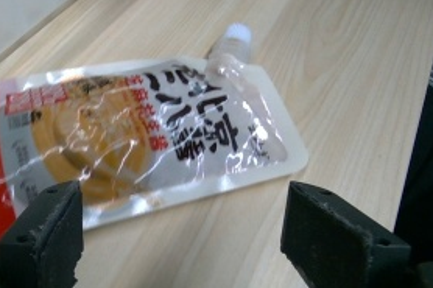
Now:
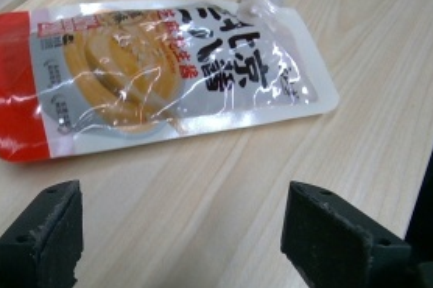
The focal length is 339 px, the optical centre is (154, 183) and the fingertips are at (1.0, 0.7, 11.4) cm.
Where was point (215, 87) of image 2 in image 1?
[185, 156]
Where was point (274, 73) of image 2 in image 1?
[244, 135]
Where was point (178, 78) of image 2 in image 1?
[148, 151]
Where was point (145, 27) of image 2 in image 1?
[113, 97]
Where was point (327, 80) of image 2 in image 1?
[296, 137]
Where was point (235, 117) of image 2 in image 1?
[207, 184]
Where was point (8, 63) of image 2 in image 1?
out of view
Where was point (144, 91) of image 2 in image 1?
[115, 166]
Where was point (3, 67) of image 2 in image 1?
out of view
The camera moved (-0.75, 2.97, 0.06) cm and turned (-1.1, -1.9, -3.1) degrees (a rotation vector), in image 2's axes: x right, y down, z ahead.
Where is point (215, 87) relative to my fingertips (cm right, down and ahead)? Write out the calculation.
In image 1: (185, 156)
Lens distortion: small
Without the rotation = (185, 156) rotated by (1.1, 1.9, 3.1) degrees = (198, 151)
Parallax in y = 151 − 87 = 64 px
Pixels from centre = 151 − 183 = -32 px
Depth = (focal length × move down − pixels from centre × move ahead) ÷ parallax = (339 × 2.97 − (-32) × 0.06) ÷ 64 = (1006.83 − (-1.92)) ÷ 64 = 1008.75 ÷ 64 = 15.8 cm
Right of the camera = (x − centre x) × depth ÷ focal length = (215 − 154) × 15.8 ÷ 339 = 2.8 cm
Down from the camera = (y − centre y) × depth ÷ focal length = (87 − 183) × 15.8 ÷ 339 = -4.5 cm
Offset = (right, down, depth) − fingertips = (2.8, -4.5, 15.8) − (1.0, 0.7, 11.4) = (1.8, -5.2, 4.4) cm
Between the fingers? no
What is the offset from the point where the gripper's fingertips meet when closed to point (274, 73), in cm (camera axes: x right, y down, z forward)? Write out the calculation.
In image 1: (244, 135)
Lens distortion: small
Without the rotation = (244, 135) rotated by (1.1, 1.9, 3.1) degrees = (259, 133)
Parallax in y = 133 − 73 = 60 px
Pixels from centre = 133 − 183 = -50 px
Depth = (focal length × move down − pixels from centre × move ahead) ÷ parallax = (339 × 2.97 − (-50) × 0.06) ÷ 60 = (1006.83 − (-3)) ÷ 60 = 1009.83 ÷ 60 = 16.8 cm
Right of the camera = (x − centre x) × depth ÷ focal length = (274 − 154) × 16.8 ÷ 339 = 5.9 cm
Down from the camera = (y − centre y) × depth ÷ focal length = (73 − 183) × 16.8 ÷ 339 = -5.5 cm
Offset = (right, down, depth) − fingertips = (5.9, -5.5, 16.8) − (1.0, 0.7, 11.4) = (4.9, -6.2, 5.4) cm
Between the fingers? no
